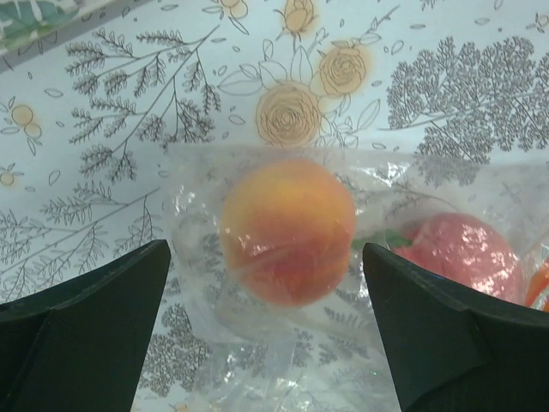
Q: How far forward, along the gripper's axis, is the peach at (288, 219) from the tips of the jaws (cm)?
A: 1.7
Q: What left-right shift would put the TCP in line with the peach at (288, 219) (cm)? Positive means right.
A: 1.1
